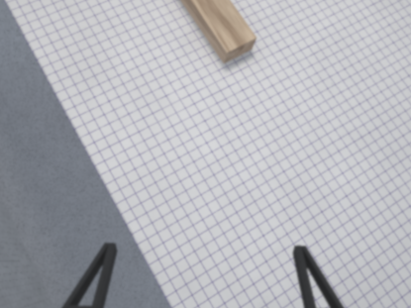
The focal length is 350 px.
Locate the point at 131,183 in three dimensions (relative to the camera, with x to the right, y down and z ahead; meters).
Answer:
(-0.063, 0.025, 0.301)

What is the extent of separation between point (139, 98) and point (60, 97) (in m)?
0.07

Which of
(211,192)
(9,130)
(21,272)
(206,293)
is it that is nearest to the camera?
(206,293)

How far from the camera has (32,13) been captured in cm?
33.7

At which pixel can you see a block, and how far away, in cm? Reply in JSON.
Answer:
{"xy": [215, 15], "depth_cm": 33.5}

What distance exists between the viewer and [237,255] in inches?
11.54

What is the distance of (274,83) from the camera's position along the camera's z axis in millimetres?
343

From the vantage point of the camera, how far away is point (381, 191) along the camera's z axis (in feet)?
1.06

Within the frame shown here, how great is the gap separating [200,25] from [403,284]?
29.8 cm

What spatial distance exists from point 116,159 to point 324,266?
0.20 meters

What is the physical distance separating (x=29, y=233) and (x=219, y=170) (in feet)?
3.34

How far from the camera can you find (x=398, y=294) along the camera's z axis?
0.977 feet

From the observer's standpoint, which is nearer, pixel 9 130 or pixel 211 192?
pixel 211 192

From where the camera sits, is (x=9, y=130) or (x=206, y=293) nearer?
(x=206, y=293)

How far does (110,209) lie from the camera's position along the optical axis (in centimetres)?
116.8

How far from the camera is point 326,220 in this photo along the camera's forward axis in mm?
310

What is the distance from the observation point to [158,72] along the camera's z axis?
333 mm

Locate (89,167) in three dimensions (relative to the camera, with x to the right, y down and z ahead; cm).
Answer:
(-39.2, 4.7, 120.0)
